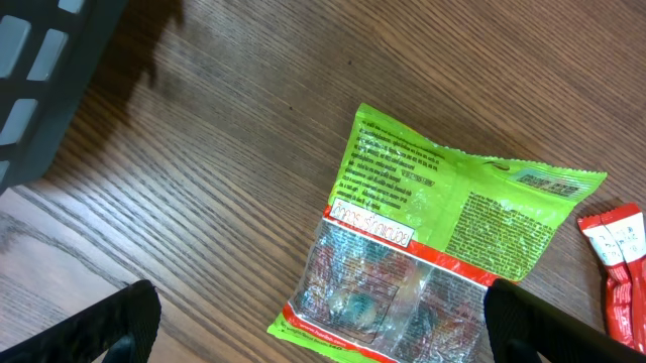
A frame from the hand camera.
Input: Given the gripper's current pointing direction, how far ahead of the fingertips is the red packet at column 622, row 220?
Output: around 10.1 cm
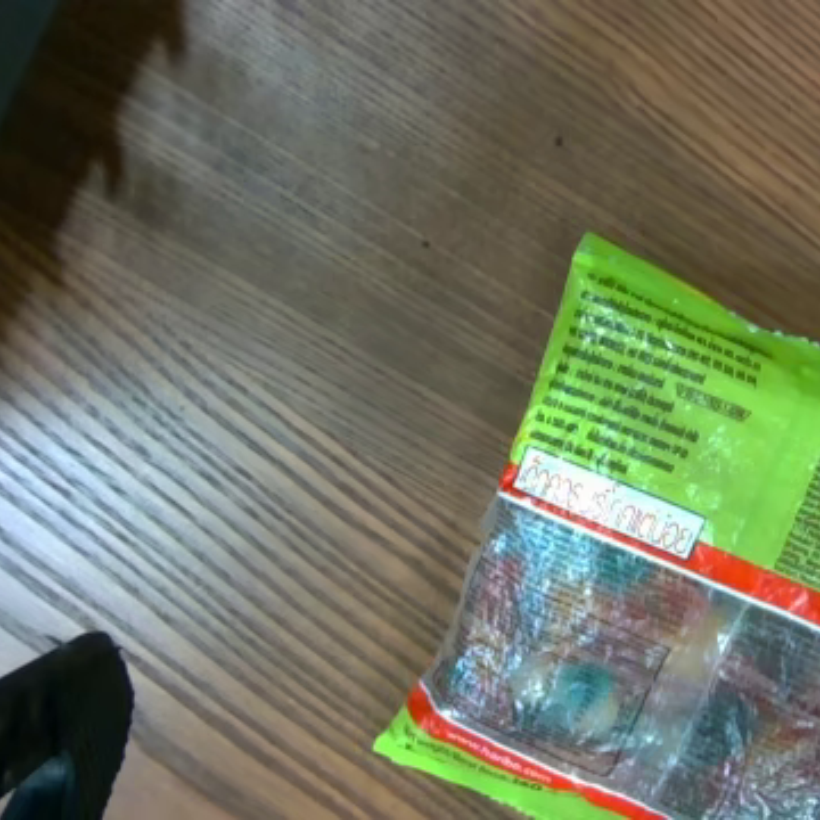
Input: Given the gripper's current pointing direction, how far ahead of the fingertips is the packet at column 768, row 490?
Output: around 8.9 cm
